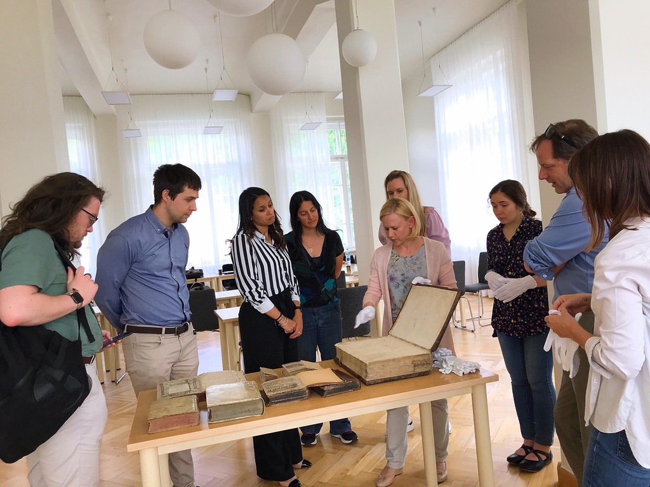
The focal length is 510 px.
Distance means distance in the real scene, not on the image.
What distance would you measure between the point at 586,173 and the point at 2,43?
341 centimetres

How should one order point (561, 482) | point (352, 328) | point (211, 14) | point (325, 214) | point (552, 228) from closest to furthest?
1. point (552, 228)
2. point (561, 482)
3. point (352, 328)
4. point (211, 14)
5. point (325, 214)

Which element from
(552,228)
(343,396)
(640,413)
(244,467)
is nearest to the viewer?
(640,413)

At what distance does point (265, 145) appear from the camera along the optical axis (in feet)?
35.6

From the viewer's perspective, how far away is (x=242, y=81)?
968 cm

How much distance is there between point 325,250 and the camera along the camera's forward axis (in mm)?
3191

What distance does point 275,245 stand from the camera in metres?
2.85

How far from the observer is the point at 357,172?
4.90 meters

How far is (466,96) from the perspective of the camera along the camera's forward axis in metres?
8.44

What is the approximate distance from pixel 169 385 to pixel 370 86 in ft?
11.5

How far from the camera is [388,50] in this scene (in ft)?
15.2

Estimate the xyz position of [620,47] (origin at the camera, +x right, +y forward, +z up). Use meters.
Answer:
(1.29, 2.21, 0.86)

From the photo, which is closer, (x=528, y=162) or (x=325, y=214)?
(x=528, y=162)

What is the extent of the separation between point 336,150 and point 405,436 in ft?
31.6

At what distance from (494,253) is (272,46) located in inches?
73.7

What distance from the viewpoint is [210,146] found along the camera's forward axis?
10.4m

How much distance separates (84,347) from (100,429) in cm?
28

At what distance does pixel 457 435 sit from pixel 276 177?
8.22 m

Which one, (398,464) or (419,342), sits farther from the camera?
(398,464)

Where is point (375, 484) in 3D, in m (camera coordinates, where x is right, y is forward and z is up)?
(0.26, 2.60, -1.24)

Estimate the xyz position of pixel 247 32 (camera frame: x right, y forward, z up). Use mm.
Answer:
(-1102, 7223, 3025)

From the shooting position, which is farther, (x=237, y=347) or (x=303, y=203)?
(x=237, y=347)

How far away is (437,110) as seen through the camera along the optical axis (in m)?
9.47
